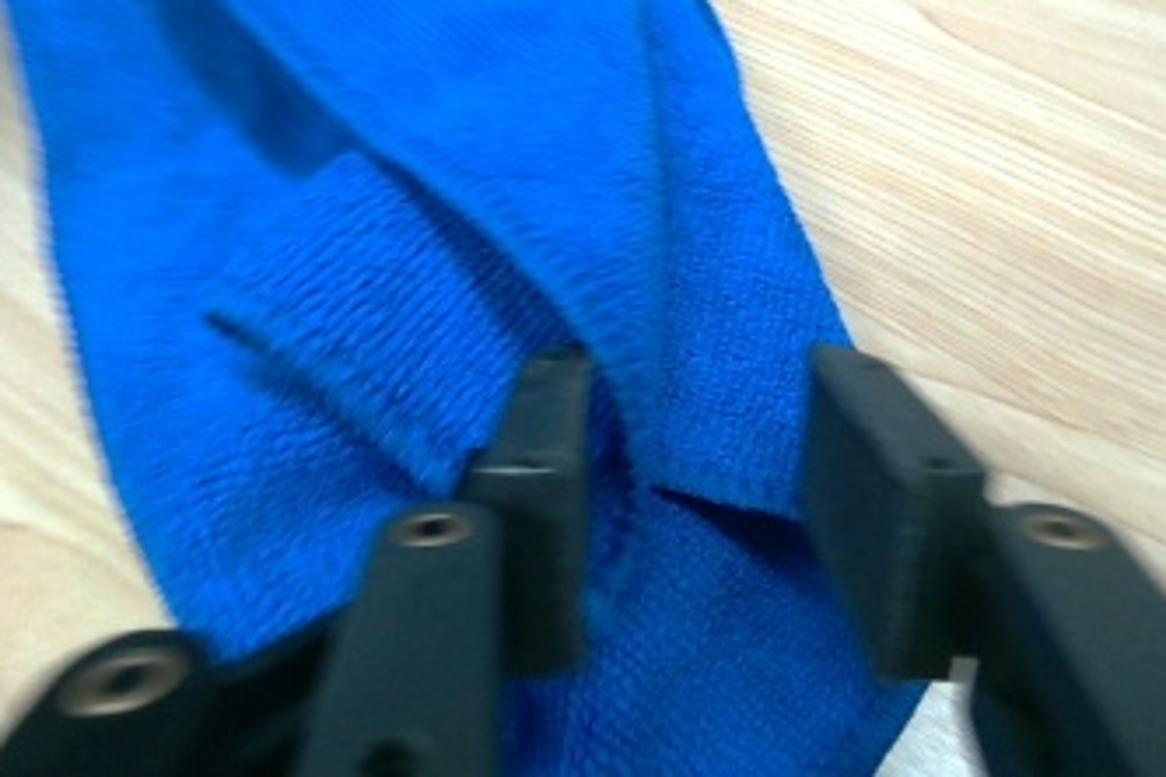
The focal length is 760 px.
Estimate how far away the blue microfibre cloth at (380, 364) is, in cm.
14.1
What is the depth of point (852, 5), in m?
0.203
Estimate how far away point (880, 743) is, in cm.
8.9
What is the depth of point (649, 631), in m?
0.101
